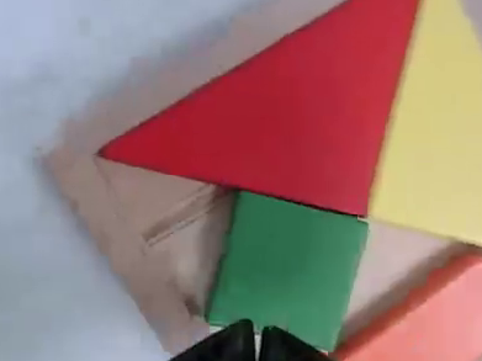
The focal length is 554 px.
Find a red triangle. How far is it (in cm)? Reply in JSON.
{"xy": [294, 107], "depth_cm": 14.1}
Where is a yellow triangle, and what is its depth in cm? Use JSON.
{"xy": [461, 144], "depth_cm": 14.8}
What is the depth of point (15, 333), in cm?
14.5
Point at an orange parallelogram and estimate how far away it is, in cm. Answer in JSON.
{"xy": [453, 316], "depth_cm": 15.3}
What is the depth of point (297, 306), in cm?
14.6
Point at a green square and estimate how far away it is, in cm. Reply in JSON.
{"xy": [286, 265], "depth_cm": 14.4}
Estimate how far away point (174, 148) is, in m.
0.138
